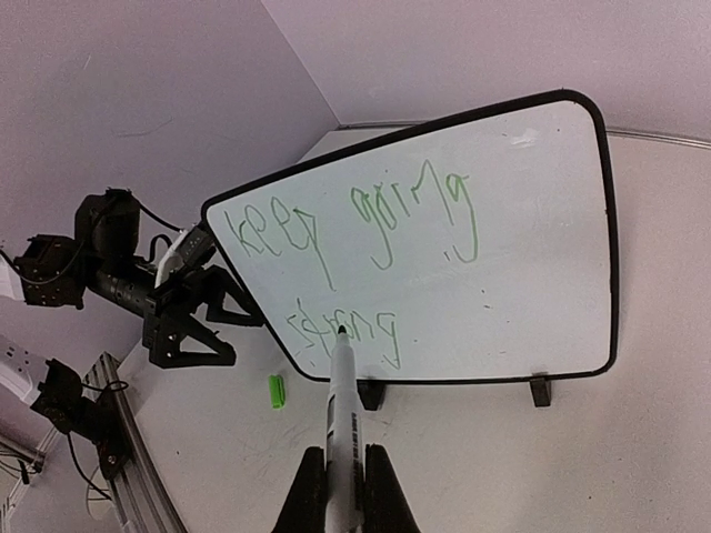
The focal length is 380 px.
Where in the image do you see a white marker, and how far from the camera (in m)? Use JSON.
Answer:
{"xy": [341, 411], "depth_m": 0.106}

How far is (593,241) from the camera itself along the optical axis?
0.621ft

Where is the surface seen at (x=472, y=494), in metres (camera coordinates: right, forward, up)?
(0.098, 0.252, -0.178)

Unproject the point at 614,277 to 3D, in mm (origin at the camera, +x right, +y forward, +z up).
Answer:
(164, 195, -6)

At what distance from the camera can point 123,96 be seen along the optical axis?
1.886 feet

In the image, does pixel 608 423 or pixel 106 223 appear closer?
pixel 608 423

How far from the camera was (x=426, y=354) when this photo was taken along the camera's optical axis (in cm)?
29.9

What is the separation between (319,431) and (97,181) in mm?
582

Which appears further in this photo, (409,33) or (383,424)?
(409,33)

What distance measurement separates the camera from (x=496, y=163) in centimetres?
19.0

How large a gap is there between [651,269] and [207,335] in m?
0.42

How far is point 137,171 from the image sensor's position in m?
0.63

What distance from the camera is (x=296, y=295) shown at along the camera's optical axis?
12.49 inches

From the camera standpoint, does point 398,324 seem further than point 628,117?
No

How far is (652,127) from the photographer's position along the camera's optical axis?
0.40 metres

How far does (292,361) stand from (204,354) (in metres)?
0.09

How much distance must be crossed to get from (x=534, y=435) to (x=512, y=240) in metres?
0.16

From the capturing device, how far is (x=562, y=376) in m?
0.25
